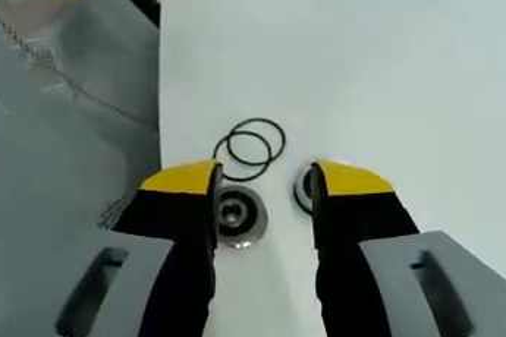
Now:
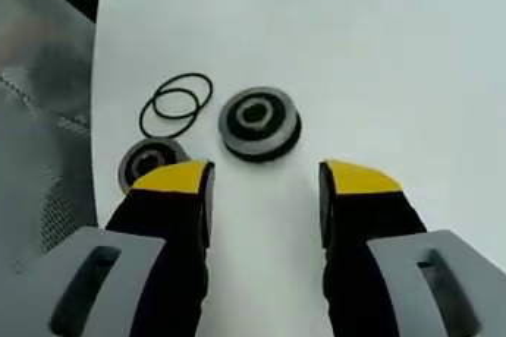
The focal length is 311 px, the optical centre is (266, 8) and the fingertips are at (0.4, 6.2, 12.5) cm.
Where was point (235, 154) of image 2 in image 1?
[303, 209]
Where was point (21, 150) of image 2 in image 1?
[86, 160]
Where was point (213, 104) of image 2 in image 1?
[286, 158]
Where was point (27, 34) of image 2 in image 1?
[90, 35]
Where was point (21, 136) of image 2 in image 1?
[86, 141]
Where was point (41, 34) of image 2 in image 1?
[105, 36]
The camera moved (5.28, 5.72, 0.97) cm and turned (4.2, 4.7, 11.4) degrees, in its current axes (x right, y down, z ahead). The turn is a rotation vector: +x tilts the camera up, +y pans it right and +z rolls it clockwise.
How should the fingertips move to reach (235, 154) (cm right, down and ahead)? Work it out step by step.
In image 1: (303, 209)
Lens distortion: too large to triangulate
Depth ~ 14.9 cm
Right of the camera ~ -1.6 cm
Down from the camera ~ 7.6 cm
Offset = (right, down, depth) - fingertips = (-1.6, 7.6, 14.9) - (0.4, 6.2, 12.5) = (-2.0, 1.4, 2.4) cm
If I closed now, would that point be between the fingertips? no
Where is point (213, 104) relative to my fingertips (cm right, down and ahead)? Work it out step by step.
In image 1: (286, 158)
Lens distortion: too large to triangulate
Depth ~ 19.0 cm
Right of the camera ~ -3.4 cm
Down from the camera ~ 6.1 cm
Offset = (right, down, depth) - fingertips = (-3.4, 6.1, 19.0) - (0.4, 6.2, 12.5) = (-3.8, -0.1, 6.5) cm
If I closed now, would that point be between the fingertips? no
